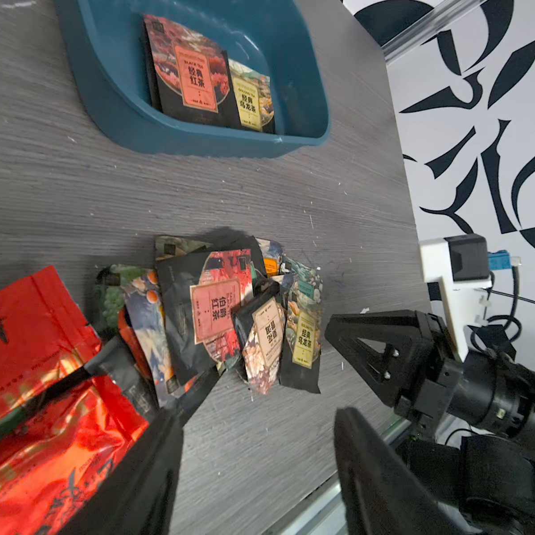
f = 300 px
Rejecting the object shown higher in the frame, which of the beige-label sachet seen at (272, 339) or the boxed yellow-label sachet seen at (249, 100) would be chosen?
the beige-label sachet

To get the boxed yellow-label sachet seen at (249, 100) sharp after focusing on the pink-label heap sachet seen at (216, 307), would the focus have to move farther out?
yes

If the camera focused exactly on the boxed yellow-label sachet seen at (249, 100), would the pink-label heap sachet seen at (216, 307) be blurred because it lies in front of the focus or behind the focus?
in front of the focus

